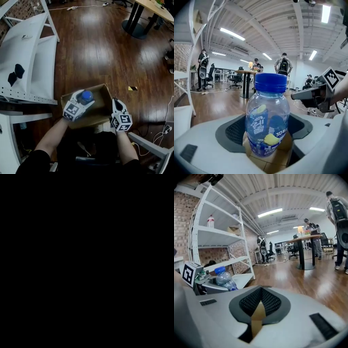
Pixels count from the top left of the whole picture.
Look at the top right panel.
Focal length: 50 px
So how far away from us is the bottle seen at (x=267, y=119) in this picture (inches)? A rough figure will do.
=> 3 inches
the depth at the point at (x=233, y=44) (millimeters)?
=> 2883 millimeters
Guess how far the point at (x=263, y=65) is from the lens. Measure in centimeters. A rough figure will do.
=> 494 centimeters
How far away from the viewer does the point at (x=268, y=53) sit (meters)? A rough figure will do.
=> 3.91 meters
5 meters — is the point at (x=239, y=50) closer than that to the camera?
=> yep
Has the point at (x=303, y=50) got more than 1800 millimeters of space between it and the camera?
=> yep
